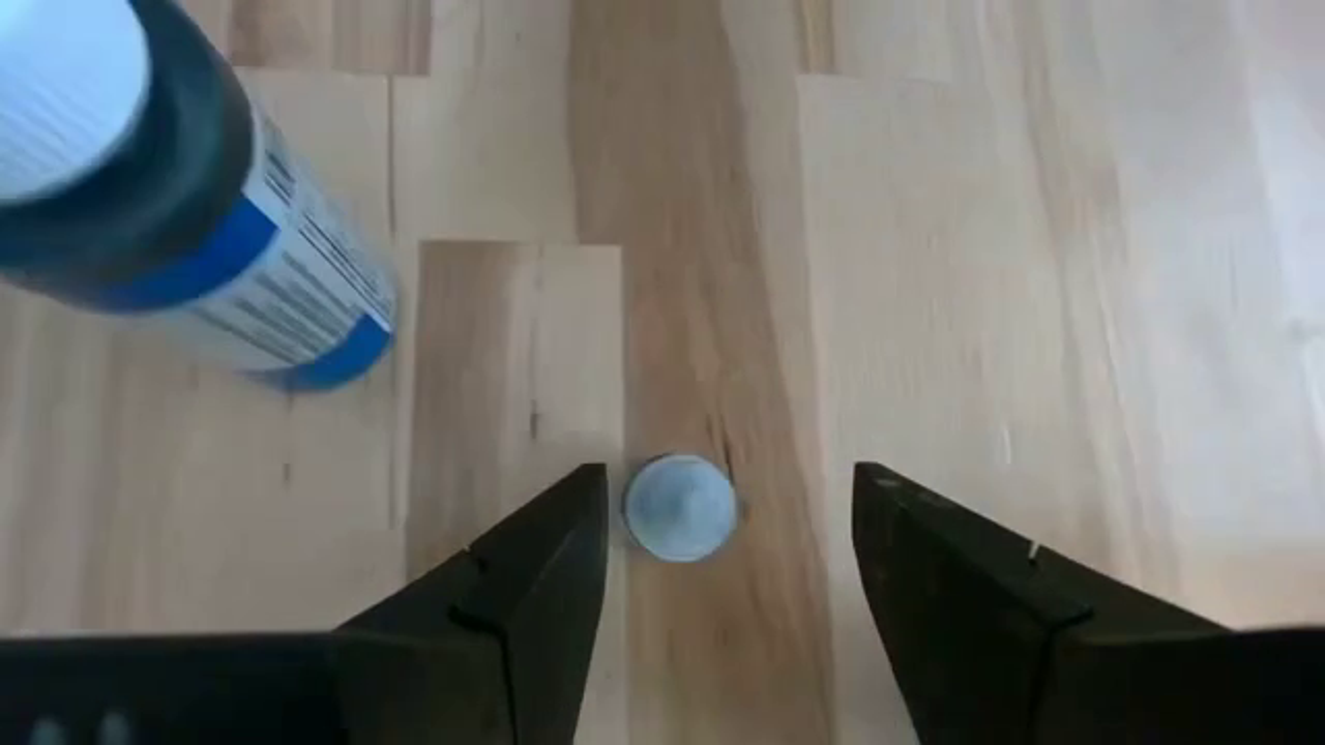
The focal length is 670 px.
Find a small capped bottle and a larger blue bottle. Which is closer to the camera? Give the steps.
Small capped bottle: pixel (680, 505), depth ≈ 13.5 cm
Larger blue bottle: pixel (197, 207), depth ≈ 6.9 cm
Depths: 6.9 < 13.5
Answer: larger blue bottle
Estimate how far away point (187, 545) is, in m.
0.12
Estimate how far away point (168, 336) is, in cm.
8.8
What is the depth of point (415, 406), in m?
0.14
